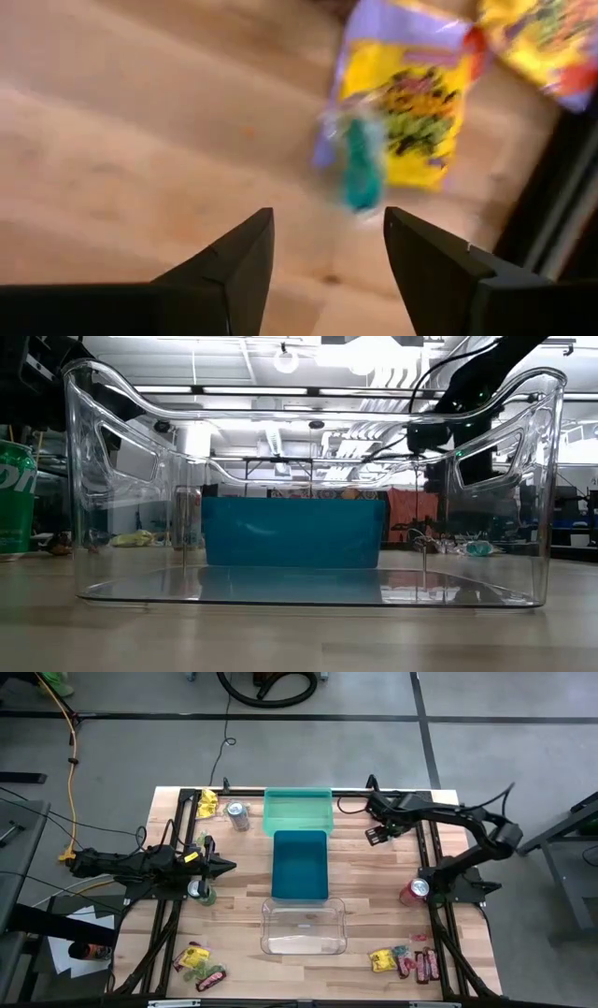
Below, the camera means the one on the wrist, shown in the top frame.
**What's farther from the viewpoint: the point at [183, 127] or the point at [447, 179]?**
The point at [447, 179].

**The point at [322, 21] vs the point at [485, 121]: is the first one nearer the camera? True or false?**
True.

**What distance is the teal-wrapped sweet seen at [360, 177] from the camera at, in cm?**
~14.6 centimeters.

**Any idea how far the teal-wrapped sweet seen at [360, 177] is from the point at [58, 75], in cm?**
~13.7 centimeters.

